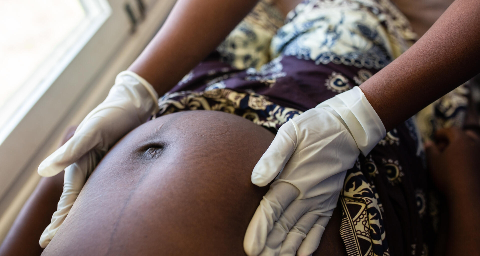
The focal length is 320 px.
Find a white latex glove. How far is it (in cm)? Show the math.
Pixel: (97, 140)
Edge pixels: (40, 244), (142, 78)
Apparent span = √((142 − 40)² + (244 − 78)²) = 195 px
Physical span ≈ 20.0 cm
Depth = focal length × physical span ÷ apparent span = 320 × 20.0 ÷ 195 = 32.8 cm
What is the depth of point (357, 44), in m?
0.42
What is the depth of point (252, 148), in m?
0.29
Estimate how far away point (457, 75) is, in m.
0.28
